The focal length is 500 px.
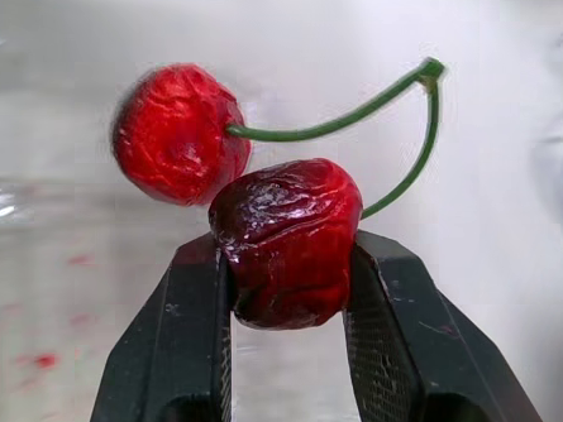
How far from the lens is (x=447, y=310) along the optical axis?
0.071 metres

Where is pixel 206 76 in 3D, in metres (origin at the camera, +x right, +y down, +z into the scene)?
(-0.016, -0.028, 0.102)

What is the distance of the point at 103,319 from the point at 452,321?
0.167 metres

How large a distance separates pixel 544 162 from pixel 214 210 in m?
0.344

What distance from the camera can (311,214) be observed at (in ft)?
0.276

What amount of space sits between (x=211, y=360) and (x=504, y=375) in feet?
0.119

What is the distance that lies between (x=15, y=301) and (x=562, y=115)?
40.3 cm

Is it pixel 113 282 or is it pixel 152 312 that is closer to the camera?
pixel 152 312

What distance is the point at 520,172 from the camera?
352 millimetres

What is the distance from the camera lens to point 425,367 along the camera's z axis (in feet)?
0.206

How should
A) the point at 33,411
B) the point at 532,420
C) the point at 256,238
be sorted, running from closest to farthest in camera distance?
the point at 532,420, the point at 256,238, the point at 33,411

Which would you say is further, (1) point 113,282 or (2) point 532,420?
(1) point 113,282

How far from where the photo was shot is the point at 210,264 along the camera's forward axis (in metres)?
0.079

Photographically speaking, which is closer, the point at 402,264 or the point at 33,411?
the point at 402,264

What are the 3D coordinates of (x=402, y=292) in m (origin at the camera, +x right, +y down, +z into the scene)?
(0.017, 0.012, 0.073)

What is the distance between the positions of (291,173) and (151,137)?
0.092 ft

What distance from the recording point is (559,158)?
0.379 meters

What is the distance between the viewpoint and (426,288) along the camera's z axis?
7.4cm

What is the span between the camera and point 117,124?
0.320 feet

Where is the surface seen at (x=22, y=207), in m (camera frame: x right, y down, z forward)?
(-0.111, -0.001, 0.204)

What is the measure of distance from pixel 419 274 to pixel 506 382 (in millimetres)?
19

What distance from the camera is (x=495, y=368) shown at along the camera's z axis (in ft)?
0.212

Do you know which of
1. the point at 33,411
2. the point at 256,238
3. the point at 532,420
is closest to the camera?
the point at 532,420
